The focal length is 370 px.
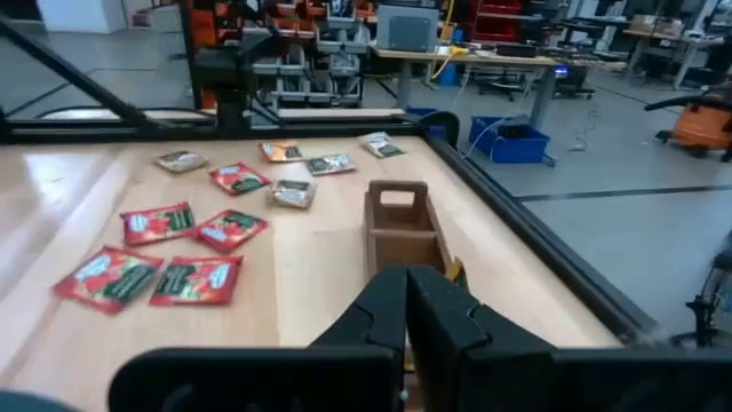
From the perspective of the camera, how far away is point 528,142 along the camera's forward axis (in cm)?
272.4

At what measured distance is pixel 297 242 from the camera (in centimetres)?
42.7

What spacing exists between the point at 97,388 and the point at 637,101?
6021 millimetres

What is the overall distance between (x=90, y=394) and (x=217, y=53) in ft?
1.753

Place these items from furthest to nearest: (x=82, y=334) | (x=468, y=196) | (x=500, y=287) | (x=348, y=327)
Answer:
(x=468, y=196) > (x=500, y=287) > (x=82, y=334) > (x=348, y=327)

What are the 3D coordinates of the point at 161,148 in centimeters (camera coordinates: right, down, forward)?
(-35.0, -10.1, 62.3)

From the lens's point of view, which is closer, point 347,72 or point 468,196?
point 468,196

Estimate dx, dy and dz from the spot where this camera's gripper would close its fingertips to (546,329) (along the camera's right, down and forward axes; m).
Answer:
(0.154, 0.093, 0.230)

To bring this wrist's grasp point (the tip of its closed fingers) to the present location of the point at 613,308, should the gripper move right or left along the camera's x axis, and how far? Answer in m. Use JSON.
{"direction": "right", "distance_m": 0.221}

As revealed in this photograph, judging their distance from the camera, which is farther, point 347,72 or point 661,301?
point 347,72

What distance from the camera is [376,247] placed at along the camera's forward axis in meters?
0.375

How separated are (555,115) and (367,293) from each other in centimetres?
451.8

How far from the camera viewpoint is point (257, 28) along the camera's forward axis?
82.6 centimetres

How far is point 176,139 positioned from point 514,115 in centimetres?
341.8

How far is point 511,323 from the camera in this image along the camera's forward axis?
6.7 cm

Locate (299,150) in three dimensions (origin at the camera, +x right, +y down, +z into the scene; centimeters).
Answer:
(-12.2, -10.0, 65.1)

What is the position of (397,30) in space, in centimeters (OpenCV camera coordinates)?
(17.2, -104.3, 216.8)

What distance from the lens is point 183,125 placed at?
25.77 inches

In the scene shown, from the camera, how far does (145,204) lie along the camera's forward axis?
47.2 centimetres

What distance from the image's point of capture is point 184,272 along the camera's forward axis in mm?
366

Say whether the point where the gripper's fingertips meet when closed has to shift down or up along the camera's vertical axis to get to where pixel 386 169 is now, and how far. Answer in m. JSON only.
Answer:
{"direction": "up", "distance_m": 0.080}

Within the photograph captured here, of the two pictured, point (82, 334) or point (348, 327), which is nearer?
point (348, 327)

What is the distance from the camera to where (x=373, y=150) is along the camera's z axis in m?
0.667

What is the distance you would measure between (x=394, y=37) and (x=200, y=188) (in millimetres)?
1980

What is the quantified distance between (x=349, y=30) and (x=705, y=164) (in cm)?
313.8

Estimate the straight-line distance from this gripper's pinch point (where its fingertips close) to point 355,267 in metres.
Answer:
0.292

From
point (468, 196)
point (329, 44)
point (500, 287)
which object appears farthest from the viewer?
point (329, 44)
